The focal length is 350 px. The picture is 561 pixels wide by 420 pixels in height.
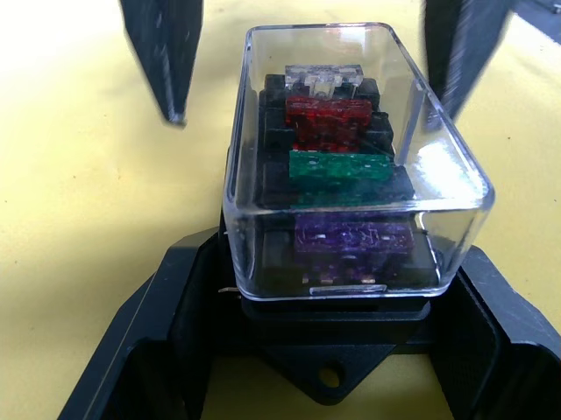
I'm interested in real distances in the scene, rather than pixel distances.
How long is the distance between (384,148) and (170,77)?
0.181 feet

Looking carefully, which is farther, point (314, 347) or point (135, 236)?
point (135, 236)

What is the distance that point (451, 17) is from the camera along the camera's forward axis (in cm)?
7.2

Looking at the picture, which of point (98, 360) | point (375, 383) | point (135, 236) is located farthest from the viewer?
point (135, 236)

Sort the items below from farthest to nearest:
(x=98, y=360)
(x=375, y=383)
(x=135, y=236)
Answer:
1. (x=135, y=236)
2. (x=375, y=383)
3. (x=98, y=360)

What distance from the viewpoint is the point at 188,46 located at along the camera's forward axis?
0.093 m

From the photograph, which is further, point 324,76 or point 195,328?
point 324,76

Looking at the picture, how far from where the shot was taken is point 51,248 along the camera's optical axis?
0.105 metres

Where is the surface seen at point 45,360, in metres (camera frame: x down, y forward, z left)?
(0.036, 0.082, 0.056)

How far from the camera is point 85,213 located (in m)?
0.115

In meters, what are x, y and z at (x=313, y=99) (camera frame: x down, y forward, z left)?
(-0.028, 0.087, -0.008)

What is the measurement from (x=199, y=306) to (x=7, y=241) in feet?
0.264

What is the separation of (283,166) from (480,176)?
0.037 meters

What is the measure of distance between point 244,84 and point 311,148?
0.024 m

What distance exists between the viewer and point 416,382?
80mm

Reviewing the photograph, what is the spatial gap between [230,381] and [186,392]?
0.061 feet

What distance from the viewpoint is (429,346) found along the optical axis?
0.076m

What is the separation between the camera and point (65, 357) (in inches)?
3.23

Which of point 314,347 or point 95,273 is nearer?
point 314,347

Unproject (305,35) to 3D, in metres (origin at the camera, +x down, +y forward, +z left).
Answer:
(-0.055, 0.109, -0.008)

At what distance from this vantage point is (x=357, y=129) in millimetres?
82

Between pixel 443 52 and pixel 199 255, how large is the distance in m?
0.071

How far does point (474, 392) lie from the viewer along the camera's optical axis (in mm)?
64
